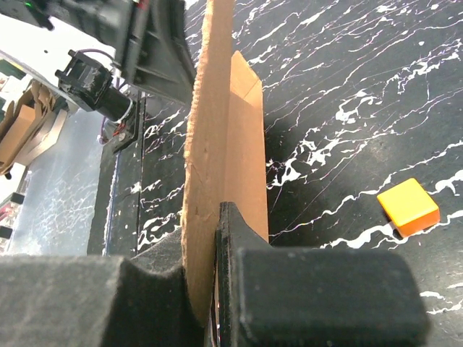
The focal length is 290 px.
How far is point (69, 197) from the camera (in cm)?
61.7
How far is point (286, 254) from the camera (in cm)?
3.9
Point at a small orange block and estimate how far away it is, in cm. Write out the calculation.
Position in the image: (407, 204)
Opposite edges: (396, 185), (423, 227)
Size in the image = sqrt((423 - 396)**2 + (227 - 185)**2) = 50 px
True size ~ 3.6 cm
Distance from the camera = focal length * true size / size in the image = 290 * 3.6 / 50 = 20.9 cm
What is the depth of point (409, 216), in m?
0.196
